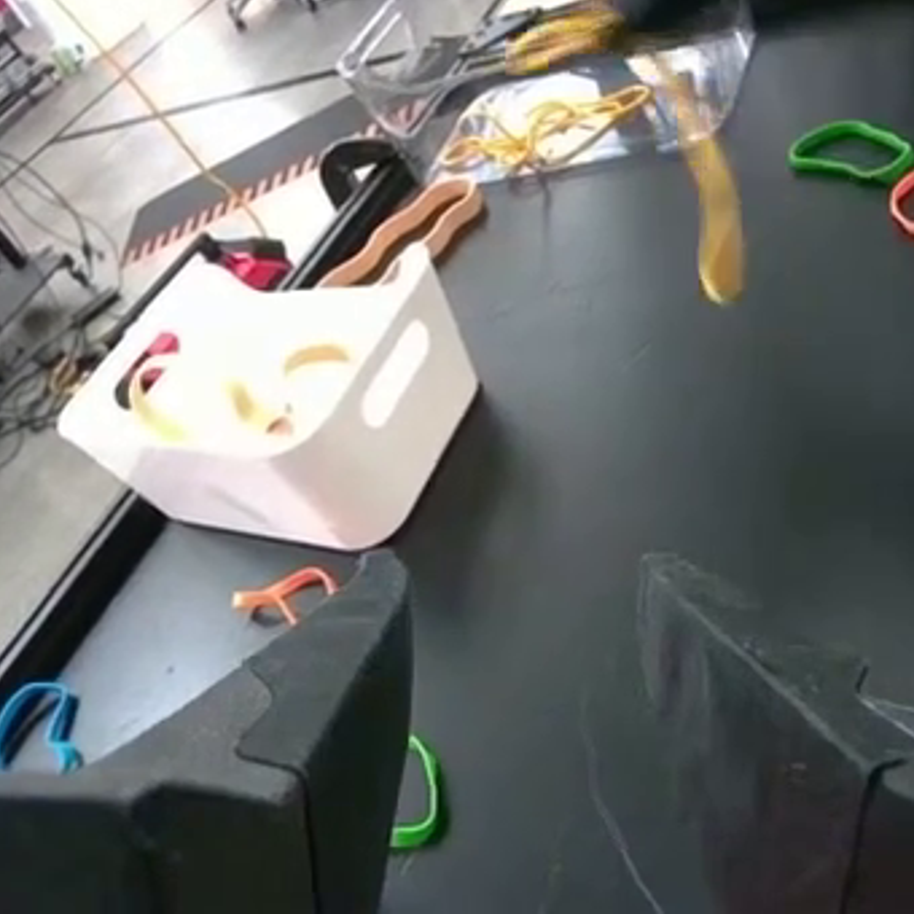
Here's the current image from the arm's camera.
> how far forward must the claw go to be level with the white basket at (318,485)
0.252 metres in the pointing direction.
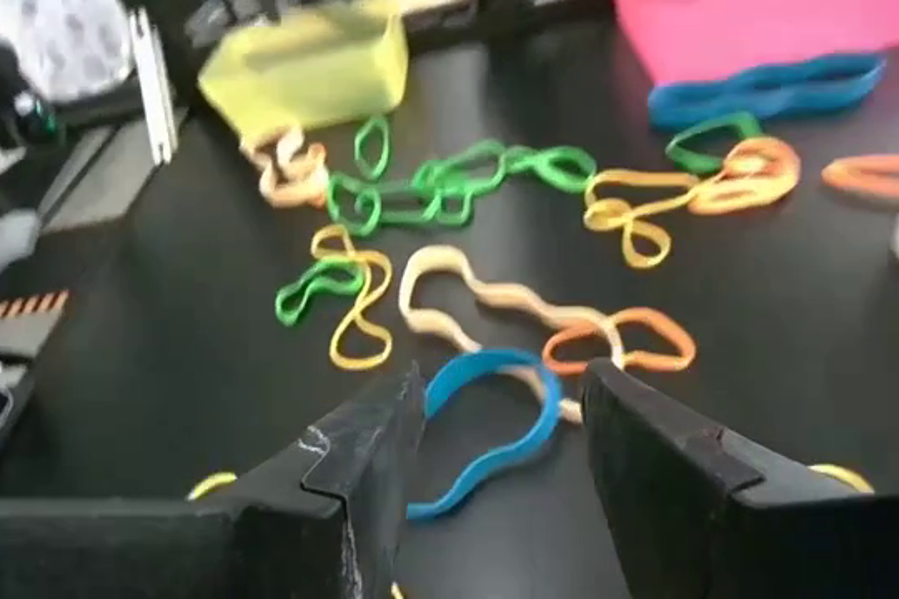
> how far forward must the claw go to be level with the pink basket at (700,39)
0.333 metres in the pointing direction.
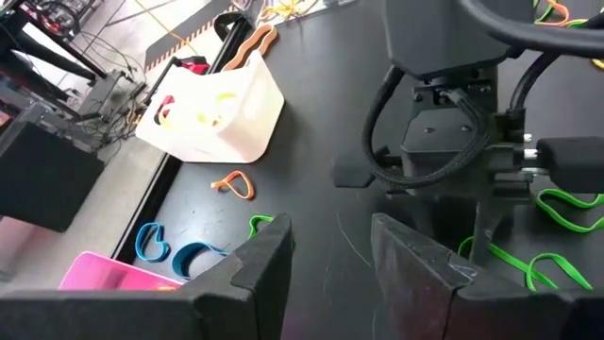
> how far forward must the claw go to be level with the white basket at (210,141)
0.277 metres in the pointing direction.
